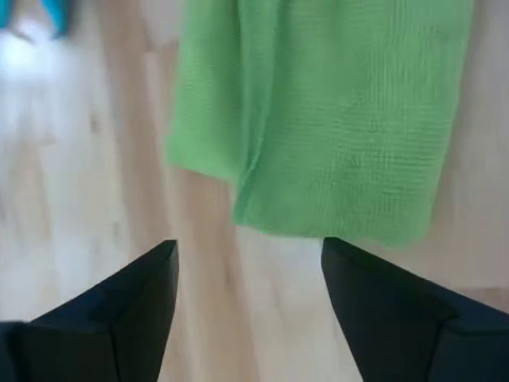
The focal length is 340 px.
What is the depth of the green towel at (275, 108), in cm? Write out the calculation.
Physical size ≈ 12.2 cm
Edges: (176, 99), (450, 124)
Size in pixels = √((450 - 176)² + (124 - 99)²) = 275 px
Depth = focal length × physical size / size in pixels = 340 × 12.2 / 275 = 15.1 cm
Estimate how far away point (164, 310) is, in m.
0.089
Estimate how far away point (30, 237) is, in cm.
29.4
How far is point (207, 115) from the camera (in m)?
0.173
